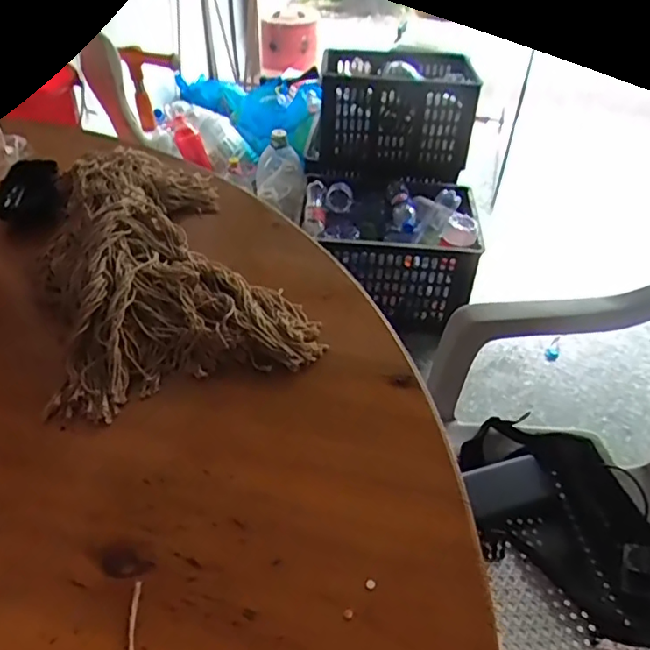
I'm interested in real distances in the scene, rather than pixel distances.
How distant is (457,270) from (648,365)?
2.076 feet

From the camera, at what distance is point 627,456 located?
136.1 centimetres

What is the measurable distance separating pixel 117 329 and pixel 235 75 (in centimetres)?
221.6

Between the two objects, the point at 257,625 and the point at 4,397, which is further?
the point at 4,397

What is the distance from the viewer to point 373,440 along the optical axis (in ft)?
1.423

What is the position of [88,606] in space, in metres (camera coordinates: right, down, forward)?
(-0.139, 0.165, 0.340)

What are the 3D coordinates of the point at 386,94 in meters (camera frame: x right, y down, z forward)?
(0.159, -0.595, 1.495)

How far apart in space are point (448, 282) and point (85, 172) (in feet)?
3.464

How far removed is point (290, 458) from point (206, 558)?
90 mm

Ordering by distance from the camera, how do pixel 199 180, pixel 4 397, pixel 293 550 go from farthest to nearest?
pixel 199 180 > pixel 4 397 > pixel 293 550

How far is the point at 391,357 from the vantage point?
1.651ft

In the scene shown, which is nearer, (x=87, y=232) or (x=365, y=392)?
(x=365, y=392)

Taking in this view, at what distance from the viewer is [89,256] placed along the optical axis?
1.677 feet

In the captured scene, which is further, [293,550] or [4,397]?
[4,397]

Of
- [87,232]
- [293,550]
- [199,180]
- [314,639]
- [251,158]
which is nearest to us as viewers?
[314,639]

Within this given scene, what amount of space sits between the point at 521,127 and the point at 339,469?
1.496 m

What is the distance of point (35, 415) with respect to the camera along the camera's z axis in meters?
0.433

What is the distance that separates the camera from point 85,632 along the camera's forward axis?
330mm

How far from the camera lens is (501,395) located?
1483 millimetres

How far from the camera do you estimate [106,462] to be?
0.408 meters

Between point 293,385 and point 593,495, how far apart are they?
0.573 m

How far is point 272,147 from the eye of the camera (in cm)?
173.2

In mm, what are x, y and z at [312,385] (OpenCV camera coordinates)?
(-10, 49, 473)
